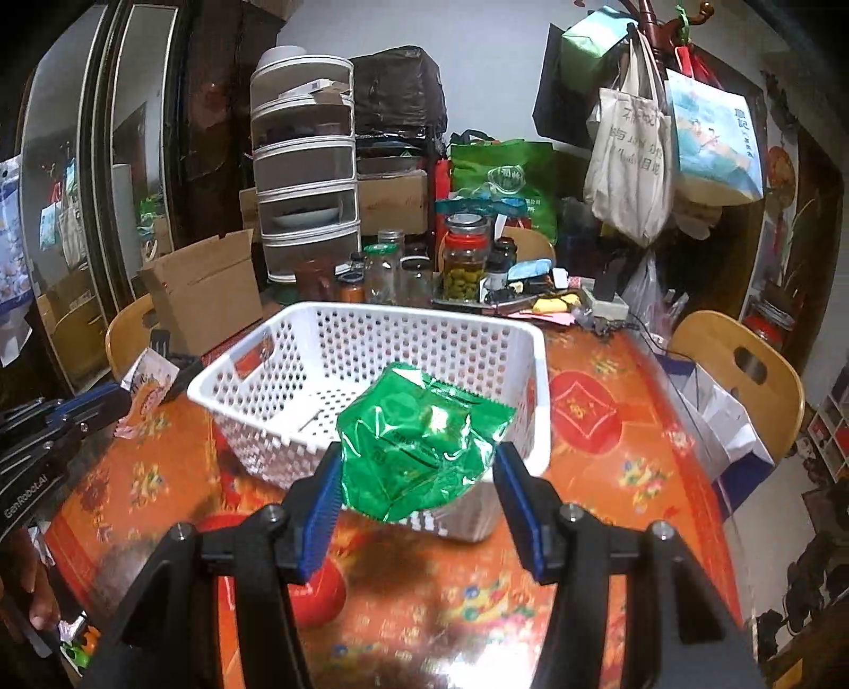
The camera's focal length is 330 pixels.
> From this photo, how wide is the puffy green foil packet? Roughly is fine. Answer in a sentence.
The breadth of the puffy green foil packet is about 6cm.
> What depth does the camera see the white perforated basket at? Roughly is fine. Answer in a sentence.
The camera is separated from the white perforated basket by 37cm.
